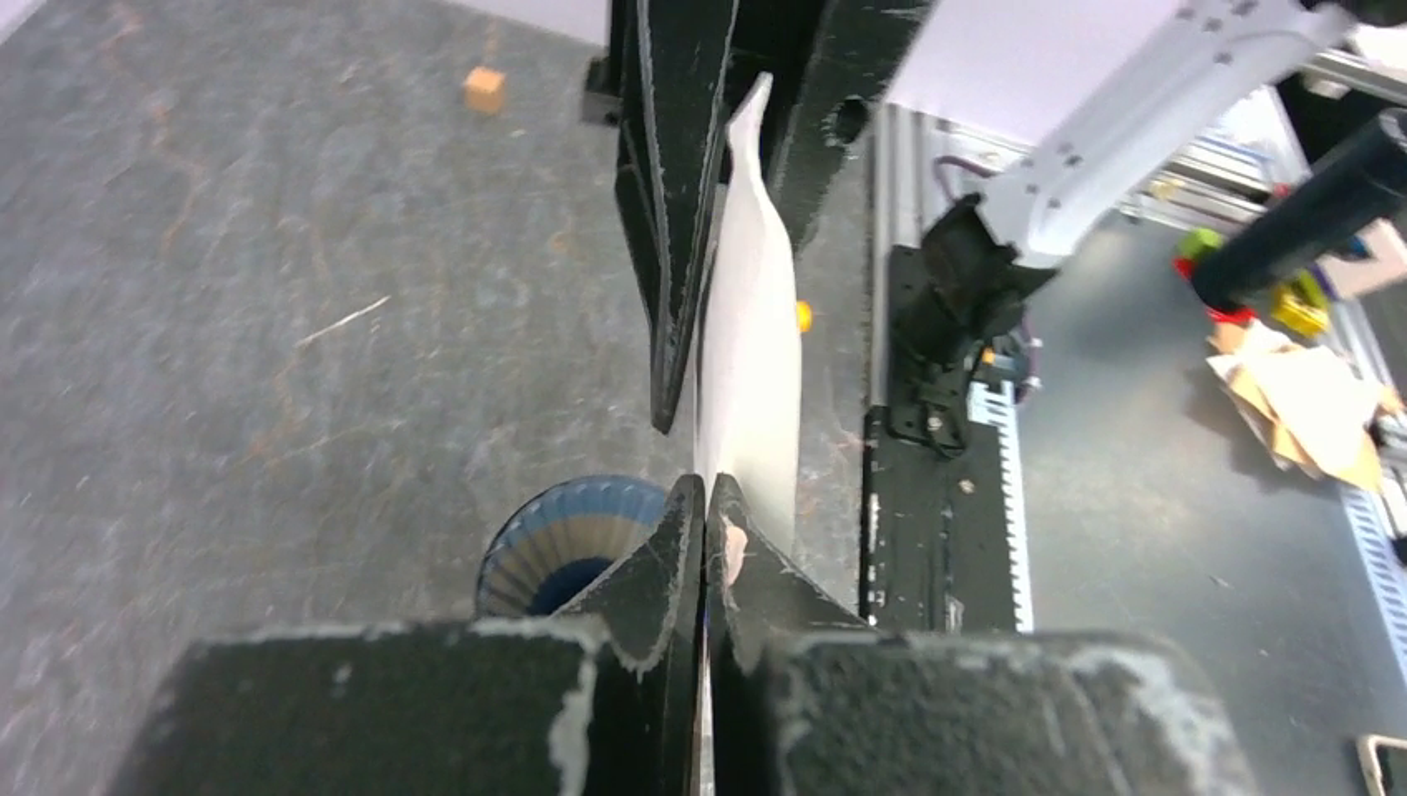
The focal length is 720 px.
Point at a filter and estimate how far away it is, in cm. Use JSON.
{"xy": [588, 521], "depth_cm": 29.9}
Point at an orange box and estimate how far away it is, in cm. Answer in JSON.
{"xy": [485, 82], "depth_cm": 61.4}
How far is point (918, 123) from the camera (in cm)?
77.2
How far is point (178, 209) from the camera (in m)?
0.510
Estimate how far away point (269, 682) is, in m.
0.032
